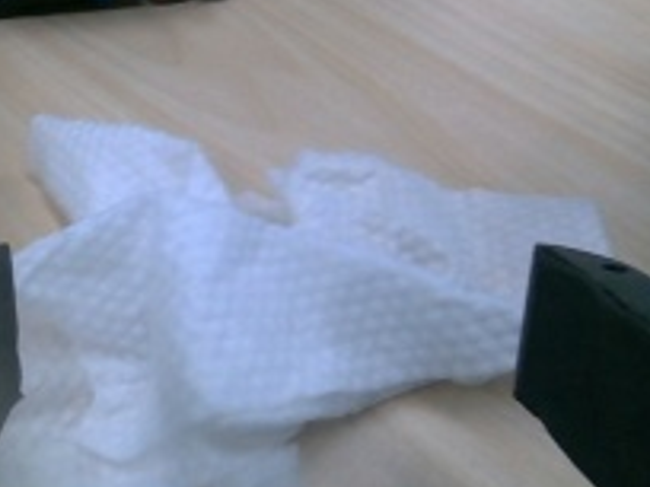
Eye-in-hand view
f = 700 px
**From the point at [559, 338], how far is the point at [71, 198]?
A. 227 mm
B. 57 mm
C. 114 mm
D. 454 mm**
C

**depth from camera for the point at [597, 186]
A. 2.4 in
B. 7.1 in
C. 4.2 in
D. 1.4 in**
B

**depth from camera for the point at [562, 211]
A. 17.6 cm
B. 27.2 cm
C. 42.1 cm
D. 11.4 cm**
A

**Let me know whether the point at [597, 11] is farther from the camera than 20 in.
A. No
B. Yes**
A

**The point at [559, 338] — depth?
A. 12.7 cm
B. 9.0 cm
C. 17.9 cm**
B

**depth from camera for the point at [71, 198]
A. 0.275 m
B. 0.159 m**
B

